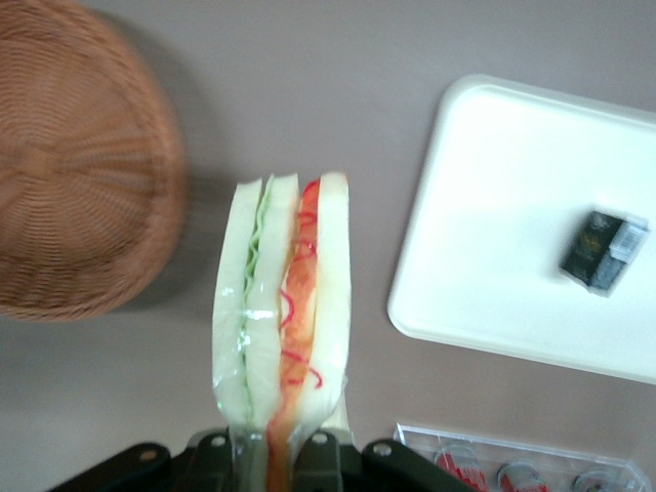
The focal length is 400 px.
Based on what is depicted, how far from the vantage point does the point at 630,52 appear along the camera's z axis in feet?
1.18

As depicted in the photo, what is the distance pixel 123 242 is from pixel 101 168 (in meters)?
0.07

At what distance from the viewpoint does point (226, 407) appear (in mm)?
124

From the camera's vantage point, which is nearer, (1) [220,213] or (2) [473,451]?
(1) [220,213]

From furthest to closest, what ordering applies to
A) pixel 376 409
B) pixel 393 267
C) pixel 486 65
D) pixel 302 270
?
1. pixel 376 409
2. pixel 393 267
3. pixel 486 65
4. pixel 302 270

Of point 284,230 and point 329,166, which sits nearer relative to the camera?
point 284,230

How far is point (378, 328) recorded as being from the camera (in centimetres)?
44.5

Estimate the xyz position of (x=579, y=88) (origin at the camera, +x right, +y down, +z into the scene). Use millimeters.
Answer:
(233, -152, 369)

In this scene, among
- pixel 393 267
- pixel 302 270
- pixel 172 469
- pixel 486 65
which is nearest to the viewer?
pixel 172 469

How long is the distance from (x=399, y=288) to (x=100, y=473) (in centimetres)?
35.5

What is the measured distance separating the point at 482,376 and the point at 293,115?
1.175 feet

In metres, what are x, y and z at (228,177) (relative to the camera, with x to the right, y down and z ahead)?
(-0.102, -0.073, 0.394)

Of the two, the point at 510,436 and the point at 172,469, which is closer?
the point at 172,469

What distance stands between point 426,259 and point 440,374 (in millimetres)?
145

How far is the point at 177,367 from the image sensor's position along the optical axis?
46.1 centimetres

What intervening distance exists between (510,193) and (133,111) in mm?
368

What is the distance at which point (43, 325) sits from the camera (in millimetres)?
446

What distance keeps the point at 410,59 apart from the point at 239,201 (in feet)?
0.88

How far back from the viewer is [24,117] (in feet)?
1.20

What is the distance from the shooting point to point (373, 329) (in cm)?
44.5

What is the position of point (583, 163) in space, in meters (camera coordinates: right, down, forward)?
(0.248, -0.086, 0.387)

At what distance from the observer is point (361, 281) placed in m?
0.43

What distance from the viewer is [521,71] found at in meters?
0.36
